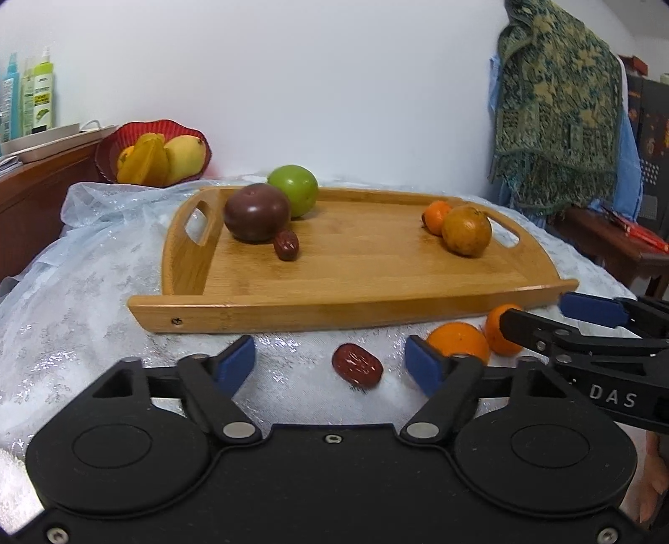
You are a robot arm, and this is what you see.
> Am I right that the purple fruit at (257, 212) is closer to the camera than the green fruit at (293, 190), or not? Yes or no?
Yes
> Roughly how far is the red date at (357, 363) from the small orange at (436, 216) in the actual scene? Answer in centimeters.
22.6 centimeters
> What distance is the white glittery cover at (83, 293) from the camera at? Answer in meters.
0.204 meters
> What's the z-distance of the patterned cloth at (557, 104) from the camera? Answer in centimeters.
58.9 centimeters
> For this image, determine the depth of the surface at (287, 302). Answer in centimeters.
18.3 centimeters
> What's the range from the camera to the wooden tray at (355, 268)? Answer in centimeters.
26.5 centimeters
